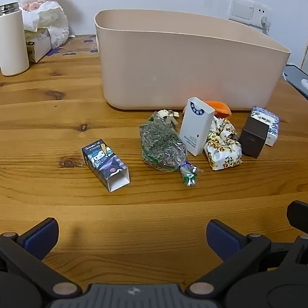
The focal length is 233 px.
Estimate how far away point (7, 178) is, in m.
0.227
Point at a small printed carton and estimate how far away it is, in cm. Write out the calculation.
Position in the image: (105, 164)
Opposite edges: (89, 144), (123, 186)
Size in the image = sqrt((123 - 89)^2 + (186 - 144)^2) = 54 px
Physical size: about 5.5 cm
Depth = focal length * physical size / size in the image = 233 * 5.5 / 54 = 23.7 cm
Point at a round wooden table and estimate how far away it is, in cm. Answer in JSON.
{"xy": [8, 135], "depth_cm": 27.7}
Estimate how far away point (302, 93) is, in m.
0.555
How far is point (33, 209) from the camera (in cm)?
20.3
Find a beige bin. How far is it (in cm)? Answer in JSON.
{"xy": [190, 64], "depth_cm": 26.4}
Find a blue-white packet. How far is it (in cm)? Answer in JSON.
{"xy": [266, 120], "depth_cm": 28.9}
